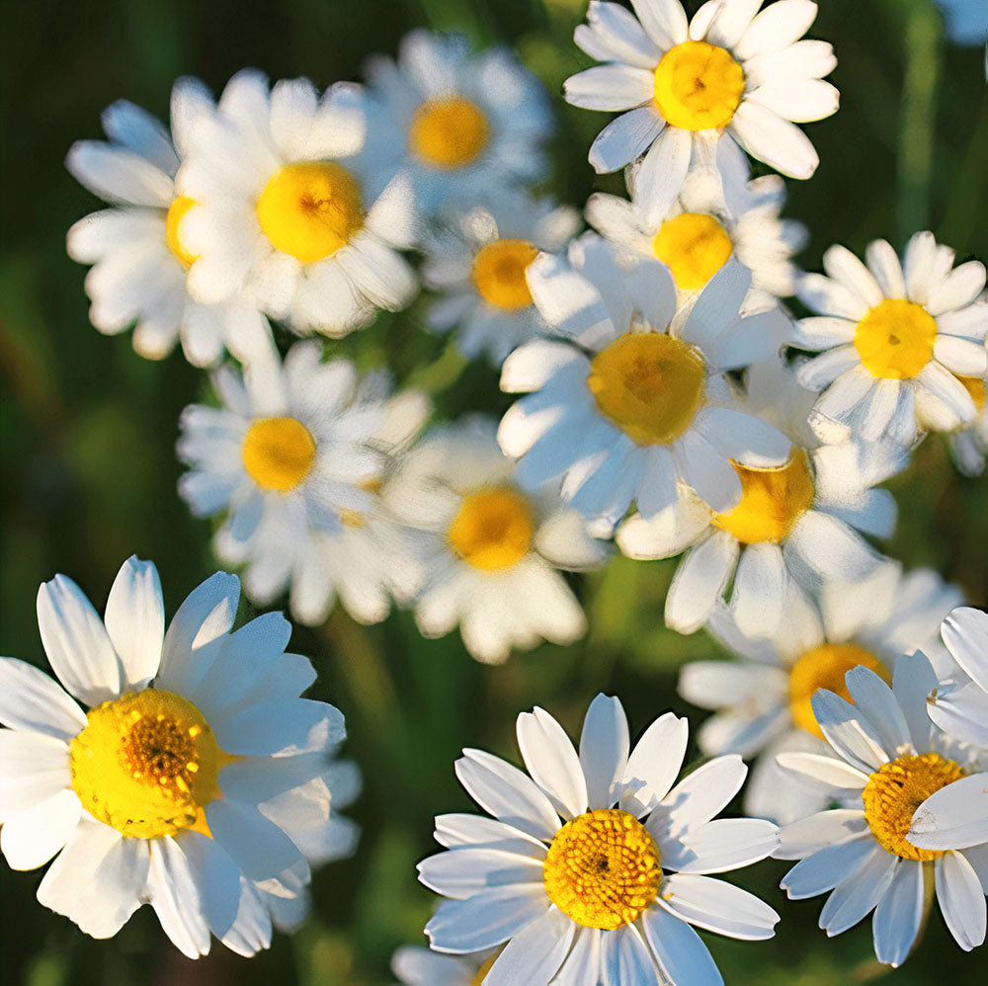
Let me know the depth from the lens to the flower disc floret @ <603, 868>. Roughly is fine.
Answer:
12 centimetres
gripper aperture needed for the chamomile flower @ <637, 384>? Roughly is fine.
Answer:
2 centimetres
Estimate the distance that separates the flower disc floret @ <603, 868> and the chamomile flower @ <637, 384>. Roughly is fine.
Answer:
3 centimetres
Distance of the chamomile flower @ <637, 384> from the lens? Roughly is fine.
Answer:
12 centimetres
